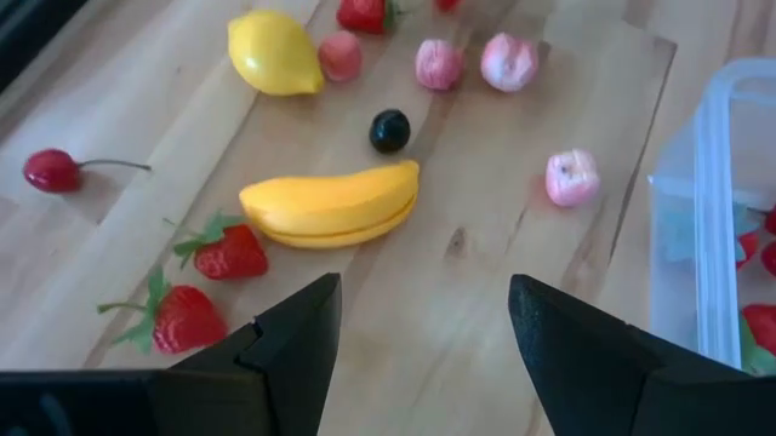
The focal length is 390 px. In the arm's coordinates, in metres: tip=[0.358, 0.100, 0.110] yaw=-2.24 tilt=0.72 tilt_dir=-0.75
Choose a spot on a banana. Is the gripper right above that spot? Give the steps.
Banana: at (330, 202)
Where the gripper would land: (399, 328)
Error right in the picture ≈ -0.036 m
Error up in the picture ≈ 0.055 m
Picture right, in the arm's axes = (cos(yaw), sin(yaw)) = (cos(-2.24), sin(-2.24)) = (-0.620, -0.784)
Picture up, in the arm's axes = (-sin(yaw), cos(yaw)) = (0.784, -0.620)
Move = error right × picture right + error up × picture up = -0.036 × (-0.620, -0.784) + 0.055 × (0.784, -0.620) = (0.065, -0.006) m
New position = tip + move = (0.358, 0.100) + (0.065, -0.006) = (0.423, 0.094) m
Distance to move = √(0.065² + (-0.006)²) = 0.065 m
Lined up (within 0.02 m)? 0.065 ≥ 0.02, so no
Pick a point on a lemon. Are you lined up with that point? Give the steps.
Lemon: at (275, 53)
Where the gripper would land: (399, 328)
Error right in the picture ≈ -0.068 m
Error up in the picture ≈ 0.137 m
Picture right, in the arm's axes = (cos(yaw), sin(yaw)) = (cos(-2.24), sin(-2.24)) = (-0.620, -0.784)
Picture up, in the arm's axes = (-sin(yaw), cos(yaw)) = (0.784, -0.620)
Move = error right × picture right + error up × picture up = -0.068 × (-0.620, -0.784) + 0.137 × (0.784, -0.620) = (0.150, -0.032) m
New position = tip + move = (0.358, 0.100) + (0.150, -0.032) = (0.508, 0.068) m
Distance to move = √(0.150² + (-0.032)²) = 0.153 m
Lined up (within 0.02 m)? 0.153 ≥ 0.02, so no
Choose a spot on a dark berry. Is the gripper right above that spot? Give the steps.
Dark berry: at (388, 128)
Where the gripper would land: (399, 328)
Error right in the picture ≈ -0.007 m
Error up in the picture ≈ 0.104 m
Picture right, in the arm's axes = (cos(yaw), sin(yaw)) = (cos(-2.24), sin(-2.24)) = (-0.620, -0.784)
Picture up, in the arm's axes = (-sin(yaw), cos(yaw)) = (0.784, -0.620)
Move = error right × picture right + error up × picture up = -0.007 × (-0.620, -0.784) + 0.104 × (0.784, -0.620) = (0.086, -0.059) m
New position = tip + move = (0.358, 0.100) + (0.086, -0.059) = (0.444, 0.041) m
Distance to move = √(0.086² + (-0.059)²) = 0.104 m
Lined up (within 0.02 m)? 0.104 ≥ 0.02, so no
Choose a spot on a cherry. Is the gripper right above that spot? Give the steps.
Cherry: at (51, 172)
Where the gripper would land: (399, 328)
Error right in the picture ≈ -0.181 m
Error up in the picture ≈ 0.075 m
Picture right, in the arm's axes = (cos(yaw), sin(yaw)) = (cos(-2.24), sin(-2.24)) = (-0.620, -0.784)
Picture up, in the arm's axes = (-sin(yaw), cos(yaw)) = (0.784, -0.620)
Move = error right × picture right + error up × picture up = -0.181 × (-0.620, -0.784) + 0.075 × (0.784, -0.620) = (0.171, 0.095) m
New position = tip + move = (0.358, 0.100) + (0.171, 0.095) = (0.529, 0.195) m
Distance to move = √(0.171² + 0.095²) = 0.196 m
Lined up (within 0.02 m)? 0.196 ≥ 0.02, so no
